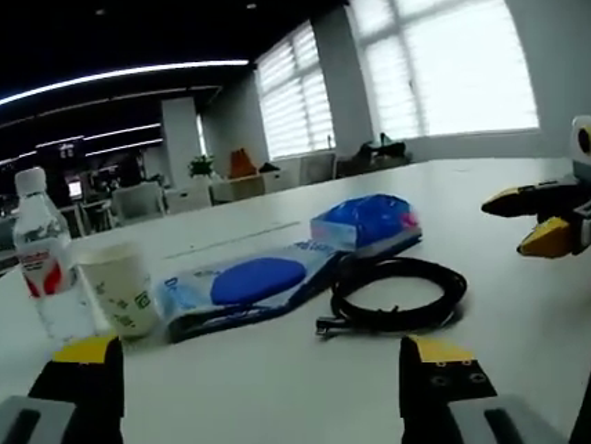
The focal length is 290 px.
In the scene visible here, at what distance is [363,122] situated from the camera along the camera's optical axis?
290.6 cm

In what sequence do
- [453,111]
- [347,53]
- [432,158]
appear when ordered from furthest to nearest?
[347,53], [432,158], [453,111]

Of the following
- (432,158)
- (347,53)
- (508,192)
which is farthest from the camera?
(347,53)

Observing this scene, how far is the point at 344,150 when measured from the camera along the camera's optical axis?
3.267 m

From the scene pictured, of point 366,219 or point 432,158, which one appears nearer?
point 366,219

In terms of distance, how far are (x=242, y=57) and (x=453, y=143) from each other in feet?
11.692

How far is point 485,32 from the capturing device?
60.45 inches

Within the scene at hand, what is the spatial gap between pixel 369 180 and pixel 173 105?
4588mm

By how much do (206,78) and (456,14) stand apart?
421.3 centimetres

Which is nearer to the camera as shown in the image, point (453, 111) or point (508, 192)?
point (508, 192)

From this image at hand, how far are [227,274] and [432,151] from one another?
247.7 centimetres

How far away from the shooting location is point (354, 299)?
0.281 m

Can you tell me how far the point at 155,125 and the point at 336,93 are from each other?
3.341 meters

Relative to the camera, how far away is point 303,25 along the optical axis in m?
3.260

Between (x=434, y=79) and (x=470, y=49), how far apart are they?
46.4cm

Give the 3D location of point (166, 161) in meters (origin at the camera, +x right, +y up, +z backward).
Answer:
(-2.280, 1.065, -4.735)

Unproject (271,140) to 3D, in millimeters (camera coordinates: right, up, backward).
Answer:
(-384, 1320, -4604)

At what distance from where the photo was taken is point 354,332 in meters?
0.226

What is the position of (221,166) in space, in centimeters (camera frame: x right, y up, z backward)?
(-135.7, 101.4, -519.2)

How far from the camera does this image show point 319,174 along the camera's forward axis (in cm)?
294.3

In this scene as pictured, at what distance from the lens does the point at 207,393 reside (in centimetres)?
17.0

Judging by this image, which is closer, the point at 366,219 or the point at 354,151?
the point at 366,219

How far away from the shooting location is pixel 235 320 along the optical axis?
0.863 feet
